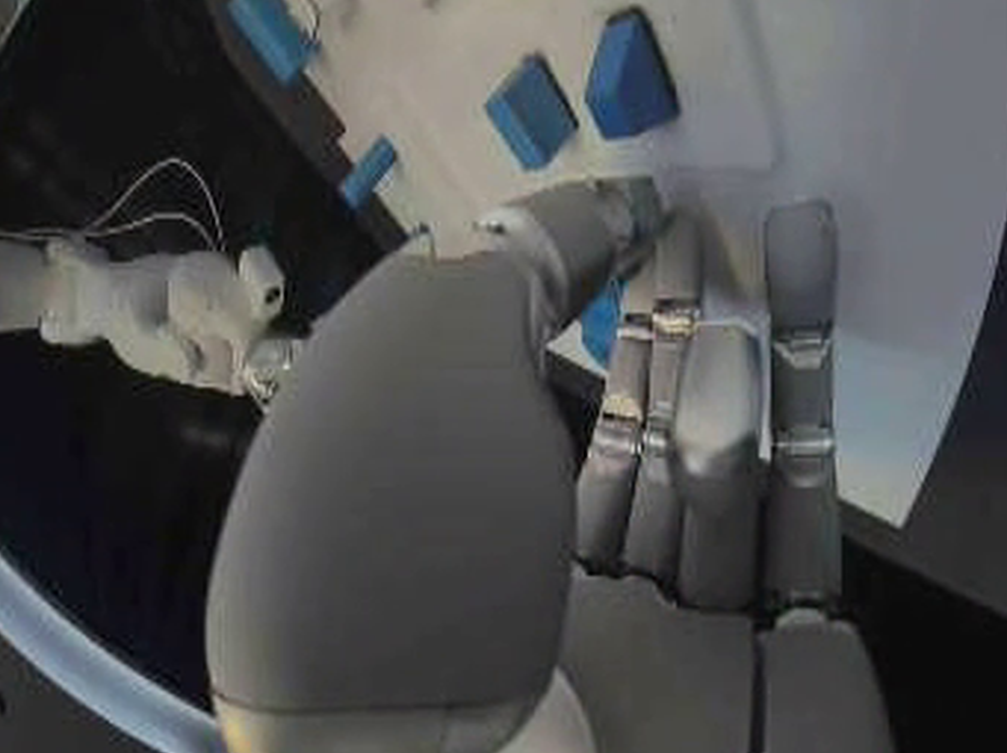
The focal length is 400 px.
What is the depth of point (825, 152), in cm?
7.1
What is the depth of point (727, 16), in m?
0.062
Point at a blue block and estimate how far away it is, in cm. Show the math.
Position in the image: (630, 90)
Endpoints: (604, 30), (645, 131)
Apparent size = √((645 - 604)² + (131 - 30)²) = 109 px
Physical size ≈ 2.1 cm
Depth = focal length × physical size / apparent size = 400 × 2.1 / 109 = 7.7 cm
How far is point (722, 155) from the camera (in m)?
0.087
